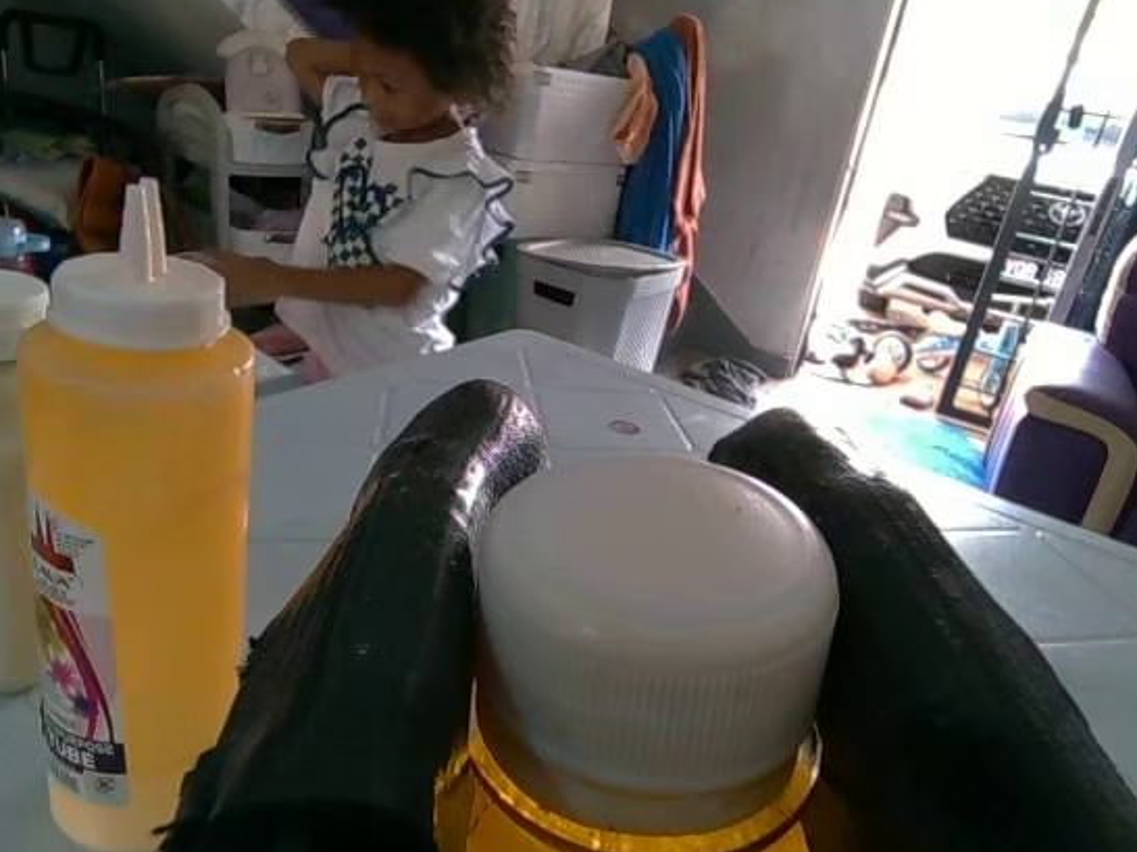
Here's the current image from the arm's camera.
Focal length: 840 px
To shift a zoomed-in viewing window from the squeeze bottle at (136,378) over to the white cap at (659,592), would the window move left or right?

right

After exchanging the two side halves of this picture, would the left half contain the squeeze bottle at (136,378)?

no

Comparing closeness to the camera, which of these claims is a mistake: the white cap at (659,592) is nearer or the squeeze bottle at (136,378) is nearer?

the squeeze bottle is nearer

